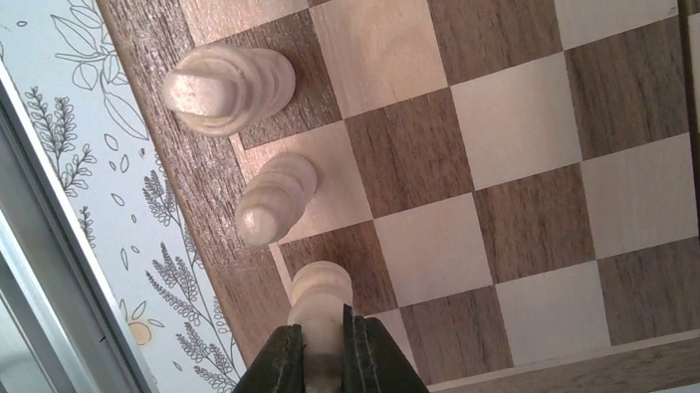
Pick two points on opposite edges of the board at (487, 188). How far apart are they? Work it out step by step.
Real size ≈ 14.9 cm
Edge pixels: (173, 188), (694, 188)
Size in pixels = 694 - 173 = 521 px
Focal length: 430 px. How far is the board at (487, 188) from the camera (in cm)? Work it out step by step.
Distance = focal length · real size / size in pixels = 430 · 14.9 / 521 = 12.3 cm
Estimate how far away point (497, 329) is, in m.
0.134
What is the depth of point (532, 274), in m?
0.128
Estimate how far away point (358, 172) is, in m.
0.124
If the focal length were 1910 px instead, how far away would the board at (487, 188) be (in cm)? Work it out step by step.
Distance = focal length · real size / size in pixels = 1910 · 14.9 / 521 = 54.6 cm
